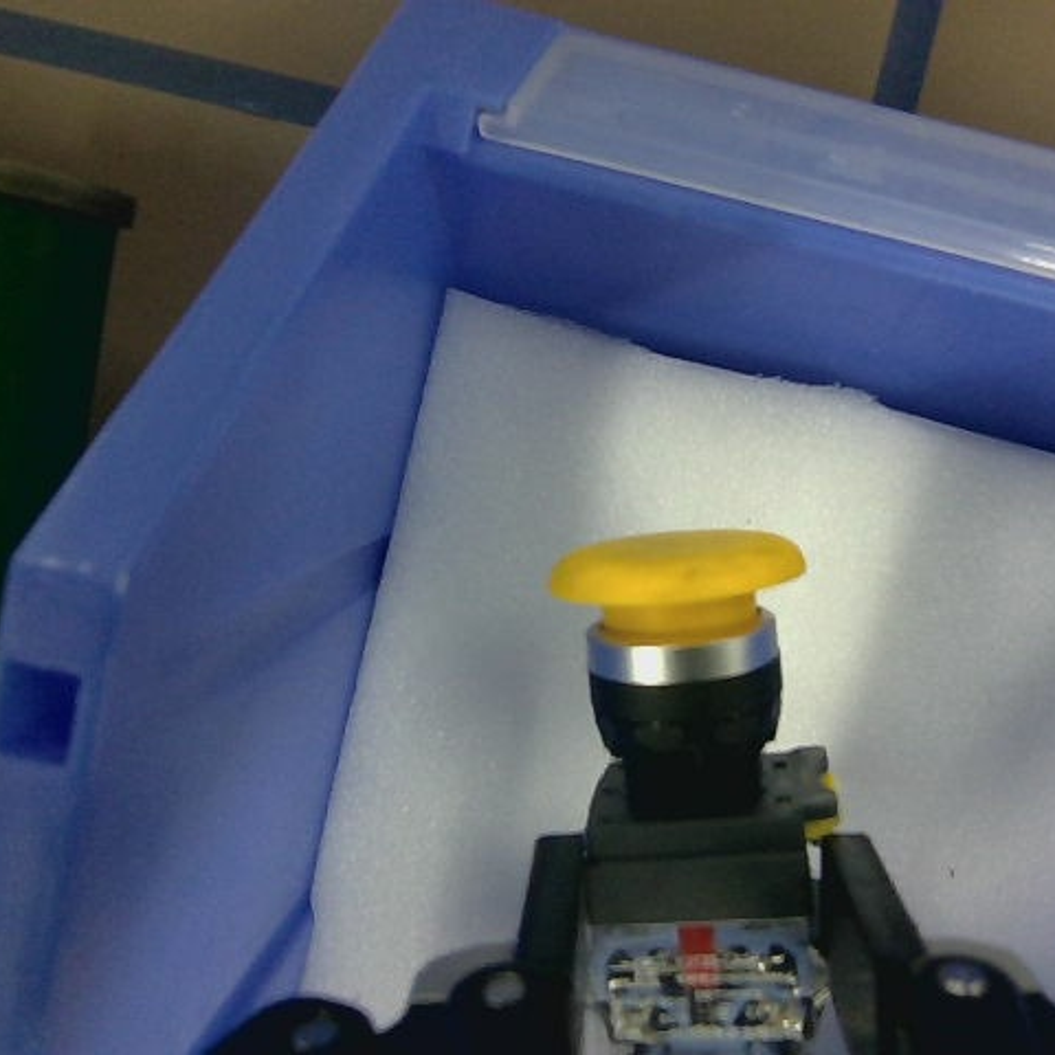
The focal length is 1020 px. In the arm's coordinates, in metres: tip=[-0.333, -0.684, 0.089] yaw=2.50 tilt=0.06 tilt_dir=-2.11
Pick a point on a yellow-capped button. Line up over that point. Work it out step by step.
Yellow-capped button: pixel (673, 587)
Spot straight below the gripper: (701, 895)
Gap right in the image ~ -0.004 m
Gap up in the image ~ 0.050 m
Image right, in the arm's axes = (cos(yaw), sin(yaw)) = (cos(2.50), sin(2.50)) = (-0.801, 0.598)
Image up, in the arm's axes = (-sin(yaw), cos(yaw)) = (-0.598, -0.801)
Move = gap right * image right + gap up * image up = -0.004 * (-0.801, 0.598) + 0.050 * (-0.598, -0.801) = (-0.027, -0.042) m
Target = tip + move = (-0.333, -0.684) + (-0.027, -0.042) = (-0.360, -0.726) m
Length of the move = sqrt((-0.027)**2 + (-0.042)**2) = 0.050 m
Lined up to begin with (within 0.02 m)? 0.050 >= 0.02, so no
